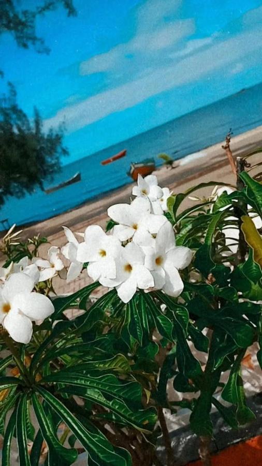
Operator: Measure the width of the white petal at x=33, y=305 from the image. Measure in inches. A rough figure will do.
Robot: about 1 in
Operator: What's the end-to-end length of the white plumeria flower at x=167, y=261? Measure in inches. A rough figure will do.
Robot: about 3 in
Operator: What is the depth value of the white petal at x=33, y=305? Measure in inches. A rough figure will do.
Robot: about 24 in
